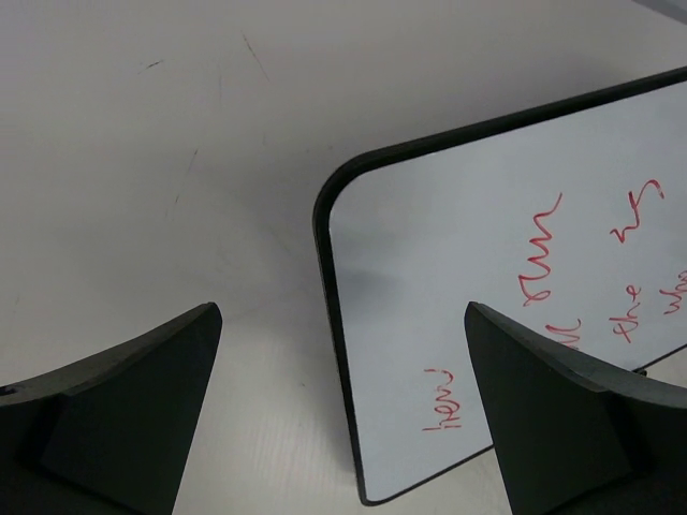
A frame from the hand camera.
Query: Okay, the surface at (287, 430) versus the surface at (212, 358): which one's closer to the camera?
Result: surface at (212, 358)
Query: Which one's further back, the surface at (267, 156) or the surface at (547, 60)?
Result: surface at (547, 60)
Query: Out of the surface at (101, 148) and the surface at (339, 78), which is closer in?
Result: surface at (101, 148)
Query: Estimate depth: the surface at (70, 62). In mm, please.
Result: 300
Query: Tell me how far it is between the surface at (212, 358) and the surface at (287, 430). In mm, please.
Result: 224
